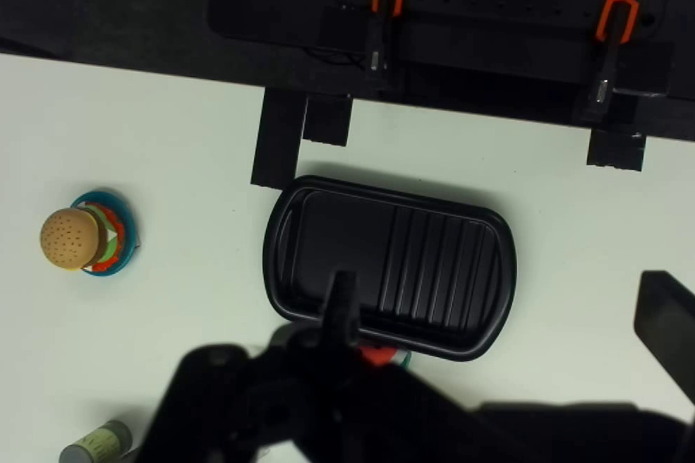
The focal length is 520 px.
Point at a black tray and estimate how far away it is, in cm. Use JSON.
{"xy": [426, 249], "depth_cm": 53.4}
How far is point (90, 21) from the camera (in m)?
1.535
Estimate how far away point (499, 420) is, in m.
0.091
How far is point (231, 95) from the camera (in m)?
0.572
